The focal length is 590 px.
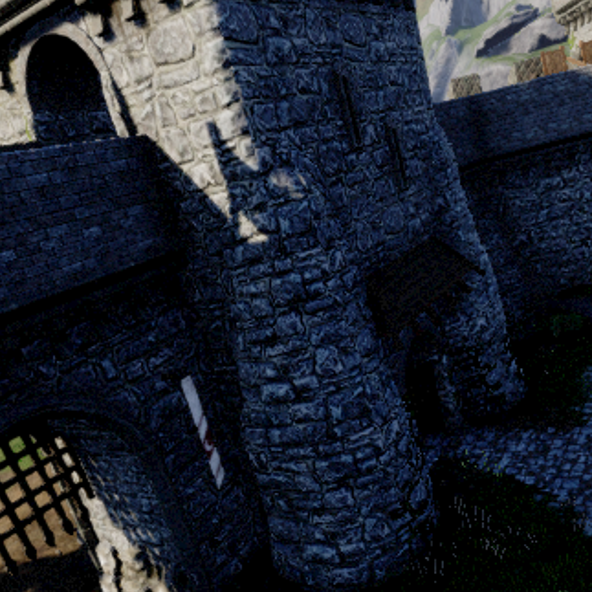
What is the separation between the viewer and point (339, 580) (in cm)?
1321

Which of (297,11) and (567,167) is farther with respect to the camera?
(567,167)

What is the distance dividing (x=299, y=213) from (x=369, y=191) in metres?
3.85

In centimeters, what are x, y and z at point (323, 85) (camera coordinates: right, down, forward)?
(73, -488, 1432)

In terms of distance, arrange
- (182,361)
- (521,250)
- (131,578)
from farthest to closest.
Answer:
(521,250) > (131,578) > (182,361)

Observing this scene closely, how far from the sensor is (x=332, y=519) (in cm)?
1315

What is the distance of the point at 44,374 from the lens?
38.2 ft

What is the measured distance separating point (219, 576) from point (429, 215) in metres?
12.2

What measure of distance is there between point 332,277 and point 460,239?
7.96 m

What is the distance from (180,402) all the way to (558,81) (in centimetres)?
2010

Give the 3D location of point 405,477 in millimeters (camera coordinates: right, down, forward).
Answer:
(2675, 4393, 13554)

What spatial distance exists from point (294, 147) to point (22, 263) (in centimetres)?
584

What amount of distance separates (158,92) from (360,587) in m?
11.9

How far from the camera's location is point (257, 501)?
623 inches

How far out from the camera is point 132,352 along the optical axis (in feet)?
43.6

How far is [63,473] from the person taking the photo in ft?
48.5

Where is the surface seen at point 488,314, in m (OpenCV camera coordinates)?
(6.61, 0.69, 19.47)

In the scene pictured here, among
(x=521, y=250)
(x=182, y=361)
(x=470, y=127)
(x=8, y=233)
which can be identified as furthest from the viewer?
(x=521, y=250)

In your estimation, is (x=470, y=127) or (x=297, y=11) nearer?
(x=297, y=11)

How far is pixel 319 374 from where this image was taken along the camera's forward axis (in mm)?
12694

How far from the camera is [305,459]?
514 inches

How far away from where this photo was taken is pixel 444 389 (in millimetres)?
18774

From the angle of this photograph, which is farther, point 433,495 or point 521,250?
point 521,250
